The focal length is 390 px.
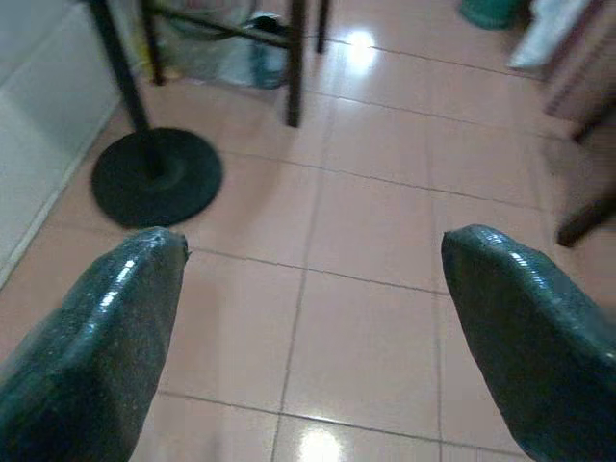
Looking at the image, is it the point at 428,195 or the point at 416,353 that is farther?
the point at 428,195

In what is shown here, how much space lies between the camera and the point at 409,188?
0.936m

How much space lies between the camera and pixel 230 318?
75.9cm

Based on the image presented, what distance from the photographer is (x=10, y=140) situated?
2.245 ft

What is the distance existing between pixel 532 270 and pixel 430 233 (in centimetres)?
84.1

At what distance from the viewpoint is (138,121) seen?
75.2 centimetres

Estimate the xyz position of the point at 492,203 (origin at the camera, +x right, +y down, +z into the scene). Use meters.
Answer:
(0.441, -0.056, 0.928)

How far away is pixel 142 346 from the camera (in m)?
0.074

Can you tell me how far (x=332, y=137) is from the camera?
100.2 centimetres

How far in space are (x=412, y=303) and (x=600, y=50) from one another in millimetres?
793

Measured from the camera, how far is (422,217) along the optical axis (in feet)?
2.942

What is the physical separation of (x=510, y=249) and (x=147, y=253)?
7.2cm

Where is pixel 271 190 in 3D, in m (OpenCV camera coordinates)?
(-0.083, -0.085, 0.903)

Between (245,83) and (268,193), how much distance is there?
0.366 m

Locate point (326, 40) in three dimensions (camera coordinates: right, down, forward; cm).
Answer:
(6.0, -58.6, 122.2)

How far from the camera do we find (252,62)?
1.008m

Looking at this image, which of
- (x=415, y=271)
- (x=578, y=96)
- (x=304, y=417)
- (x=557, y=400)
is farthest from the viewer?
(x=578, y=96)

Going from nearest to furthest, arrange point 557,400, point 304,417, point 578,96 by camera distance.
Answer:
point 557,400
point 304,417
point 578,96

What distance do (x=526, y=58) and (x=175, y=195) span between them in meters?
1.122

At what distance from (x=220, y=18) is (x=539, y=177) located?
87.9 cm

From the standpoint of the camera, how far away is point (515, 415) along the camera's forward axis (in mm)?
73

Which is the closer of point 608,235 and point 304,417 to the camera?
point 304,417

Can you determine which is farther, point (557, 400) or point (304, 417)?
point (304, 417)
